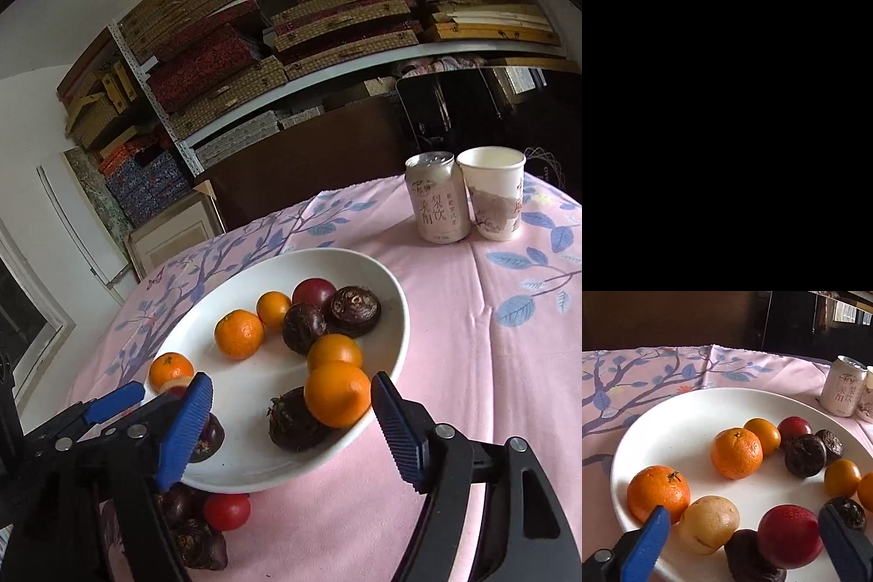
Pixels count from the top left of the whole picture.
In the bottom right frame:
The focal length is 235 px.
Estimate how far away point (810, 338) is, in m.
1.00
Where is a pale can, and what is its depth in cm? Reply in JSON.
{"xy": [844, 387], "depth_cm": 33.1}
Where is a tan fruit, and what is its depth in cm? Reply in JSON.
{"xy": [709, 525], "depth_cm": 13.3}
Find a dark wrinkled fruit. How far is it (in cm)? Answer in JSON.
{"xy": [752, 564], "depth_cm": 12.7}
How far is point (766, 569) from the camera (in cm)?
12.5
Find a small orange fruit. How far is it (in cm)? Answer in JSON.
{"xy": [763, 436], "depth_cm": 22.5}
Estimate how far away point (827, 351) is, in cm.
106.4
